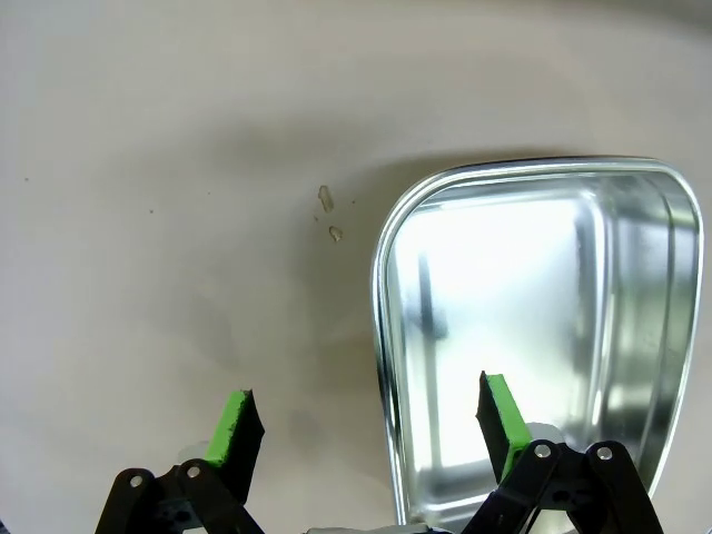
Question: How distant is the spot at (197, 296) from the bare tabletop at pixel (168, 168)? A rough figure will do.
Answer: 5 cm

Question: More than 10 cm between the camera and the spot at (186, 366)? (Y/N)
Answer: Y

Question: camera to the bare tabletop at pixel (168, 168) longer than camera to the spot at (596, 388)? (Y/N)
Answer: N

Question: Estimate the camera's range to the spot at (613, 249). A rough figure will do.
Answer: 16 cm

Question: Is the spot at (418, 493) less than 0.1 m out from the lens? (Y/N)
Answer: N

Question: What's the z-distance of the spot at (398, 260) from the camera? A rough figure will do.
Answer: 16 cm

